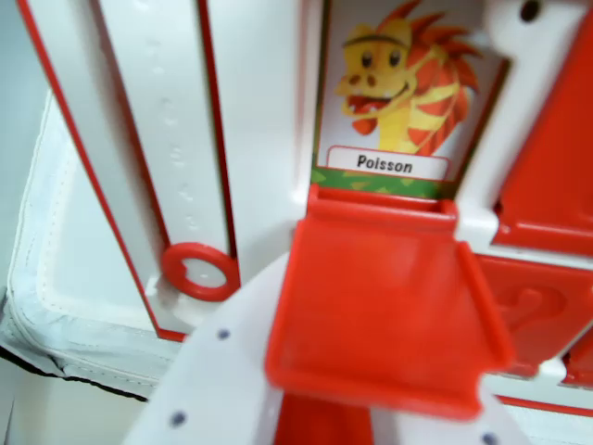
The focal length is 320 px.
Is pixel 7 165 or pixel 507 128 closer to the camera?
pixel 507 128

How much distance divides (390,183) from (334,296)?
0.027 meters

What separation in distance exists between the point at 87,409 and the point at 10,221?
0.243 ft

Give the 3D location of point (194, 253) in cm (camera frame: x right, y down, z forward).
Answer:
(-2.4, 1.0, 7.3)

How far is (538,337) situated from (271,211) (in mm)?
64

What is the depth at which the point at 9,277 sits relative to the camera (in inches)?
4.58

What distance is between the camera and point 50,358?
0.365ft

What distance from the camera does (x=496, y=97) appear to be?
4.8 cm

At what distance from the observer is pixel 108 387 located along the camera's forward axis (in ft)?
0.358

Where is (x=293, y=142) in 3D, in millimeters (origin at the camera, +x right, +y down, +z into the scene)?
(-1, -11, 50)

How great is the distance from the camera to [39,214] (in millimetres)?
118

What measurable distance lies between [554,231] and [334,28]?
4.7cm

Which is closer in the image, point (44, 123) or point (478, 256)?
point (478, 256)

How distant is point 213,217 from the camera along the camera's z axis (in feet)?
0.217

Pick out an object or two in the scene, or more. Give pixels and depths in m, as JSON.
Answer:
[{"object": "card", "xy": [398, 98], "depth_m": 0.052}]

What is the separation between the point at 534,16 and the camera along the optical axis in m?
0.038

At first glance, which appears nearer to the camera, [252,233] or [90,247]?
[252,233]

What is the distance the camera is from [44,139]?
0.404 feet
